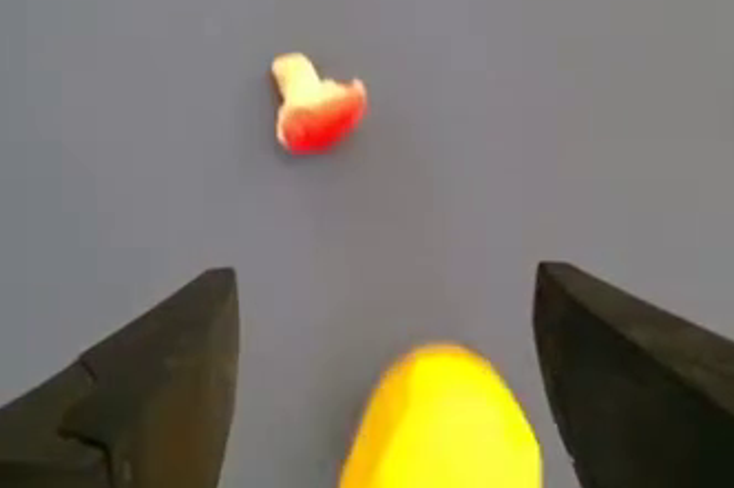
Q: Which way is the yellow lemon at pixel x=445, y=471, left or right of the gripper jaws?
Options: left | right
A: right
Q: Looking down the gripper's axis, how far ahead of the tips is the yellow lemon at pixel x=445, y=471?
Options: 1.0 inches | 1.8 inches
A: 1.8 inches
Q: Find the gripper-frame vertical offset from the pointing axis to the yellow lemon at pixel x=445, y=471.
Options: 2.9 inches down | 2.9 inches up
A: 2.9 inches down
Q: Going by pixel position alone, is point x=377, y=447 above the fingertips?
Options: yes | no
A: no
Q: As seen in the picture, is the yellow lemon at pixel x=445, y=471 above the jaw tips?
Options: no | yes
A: no
